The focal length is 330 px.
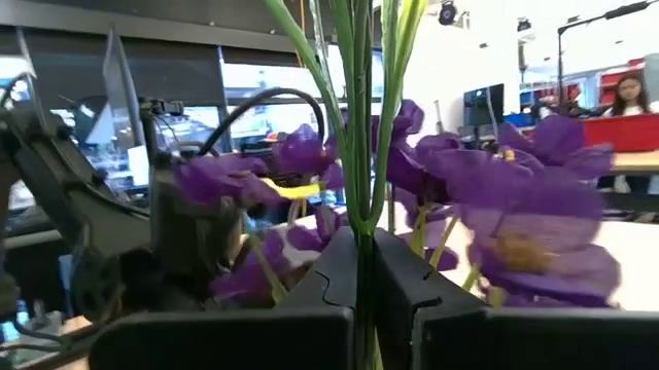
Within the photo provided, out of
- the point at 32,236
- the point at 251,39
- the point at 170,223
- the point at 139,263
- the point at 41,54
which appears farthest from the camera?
the point at 251,39

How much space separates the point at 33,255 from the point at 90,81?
2.38 metres

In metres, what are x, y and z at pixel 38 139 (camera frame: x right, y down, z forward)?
(-0.276, -0.044, 0.307)

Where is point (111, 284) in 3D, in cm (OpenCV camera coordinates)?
(-16.0, 7.0, 23.7)

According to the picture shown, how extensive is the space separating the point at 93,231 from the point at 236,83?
3.55 m

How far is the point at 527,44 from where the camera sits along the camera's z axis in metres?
4.53

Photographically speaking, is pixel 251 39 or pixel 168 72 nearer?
pixel 168 72

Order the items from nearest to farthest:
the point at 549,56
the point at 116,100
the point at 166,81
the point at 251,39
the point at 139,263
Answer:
the point at 139,263 < the point at 116,100 < the point at 166,81 < the point at 251,39 < the point at 549,56

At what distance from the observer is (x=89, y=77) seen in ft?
8.30

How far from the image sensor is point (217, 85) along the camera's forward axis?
3.38 meters

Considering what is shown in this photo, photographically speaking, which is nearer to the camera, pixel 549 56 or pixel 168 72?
pixel 168 72

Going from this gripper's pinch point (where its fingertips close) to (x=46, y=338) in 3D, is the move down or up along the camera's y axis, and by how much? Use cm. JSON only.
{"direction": "down", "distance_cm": 22.1}

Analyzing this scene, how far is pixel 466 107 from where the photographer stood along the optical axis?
134.38 inches

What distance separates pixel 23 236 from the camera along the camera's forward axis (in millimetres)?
720

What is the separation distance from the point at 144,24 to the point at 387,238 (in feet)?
11.51

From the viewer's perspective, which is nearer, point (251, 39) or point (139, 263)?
point (139, 263)

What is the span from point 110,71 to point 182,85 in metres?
2.39

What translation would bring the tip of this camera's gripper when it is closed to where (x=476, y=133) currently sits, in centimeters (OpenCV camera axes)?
(137.9, -54.5, 318.7)

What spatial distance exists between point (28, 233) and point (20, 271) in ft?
0.27

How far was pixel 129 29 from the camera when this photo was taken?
2769mm

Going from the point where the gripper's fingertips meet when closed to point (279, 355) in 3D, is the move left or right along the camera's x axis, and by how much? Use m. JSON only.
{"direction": "left", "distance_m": 0.017}

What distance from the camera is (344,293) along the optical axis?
0.06m

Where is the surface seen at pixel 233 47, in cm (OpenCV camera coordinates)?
(-106.1, -143.4, 343.6)

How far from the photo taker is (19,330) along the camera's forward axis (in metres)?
0.51

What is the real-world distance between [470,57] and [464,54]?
0.316ft

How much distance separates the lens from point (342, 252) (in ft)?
0.28

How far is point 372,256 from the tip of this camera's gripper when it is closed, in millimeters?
19
